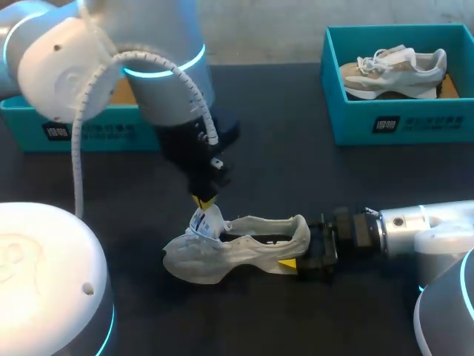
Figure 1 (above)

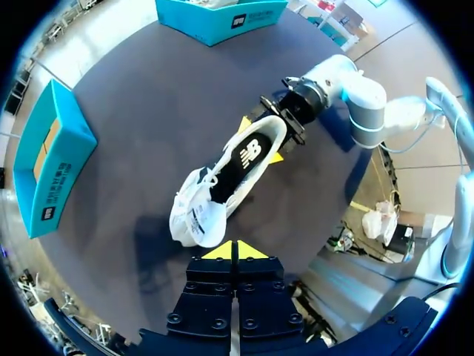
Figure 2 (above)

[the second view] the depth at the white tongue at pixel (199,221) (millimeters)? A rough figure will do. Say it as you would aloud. Two hundred fifty-seven millimetres
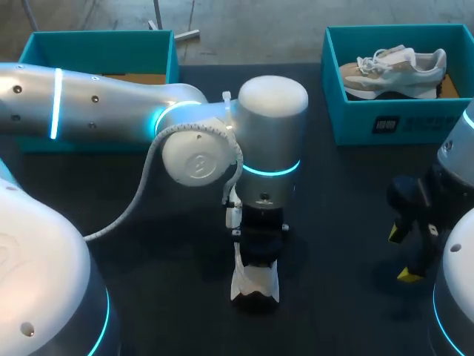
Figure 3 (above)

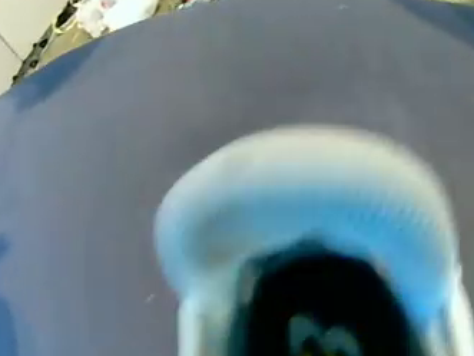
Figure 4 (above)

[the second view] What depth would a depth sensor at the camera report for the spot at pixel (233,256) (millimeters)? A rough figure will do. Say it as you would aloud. Ninety-one millimetres
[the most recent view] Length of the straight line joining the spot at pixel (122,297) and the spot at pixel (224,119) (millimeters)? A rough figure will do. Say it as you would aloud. One hundred twenty-two millimetres
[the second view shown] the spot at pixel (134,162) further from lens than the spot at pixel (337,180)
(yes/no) No
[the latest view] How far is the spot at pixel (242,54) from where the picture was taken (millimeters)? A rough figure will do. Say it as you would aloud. Two hundred twelve millimetres
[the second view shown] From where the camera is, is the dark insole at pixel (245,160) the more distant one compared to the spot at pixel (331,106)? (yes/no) No
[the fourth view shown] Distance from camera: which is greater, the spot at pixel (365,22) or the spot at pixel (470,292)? The spot at pixel (365,22)
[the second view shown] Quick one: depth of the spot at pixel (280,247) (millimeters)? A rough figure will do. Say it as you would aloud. Three hundred fifty-three millimetres
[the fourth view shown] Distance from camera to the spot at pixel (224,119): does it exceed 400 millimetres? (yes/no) No
